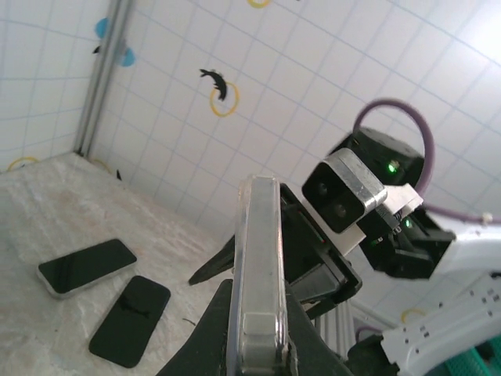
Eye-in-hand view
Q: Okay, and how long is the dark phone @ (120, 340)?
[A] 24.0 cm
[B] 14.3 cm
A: [B]
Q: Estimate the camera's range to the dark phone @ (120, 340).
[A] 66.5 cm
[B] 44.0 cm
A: [B]
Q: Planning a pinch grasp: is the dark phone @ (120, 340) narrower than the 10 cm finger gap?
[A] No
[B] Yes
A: [B]
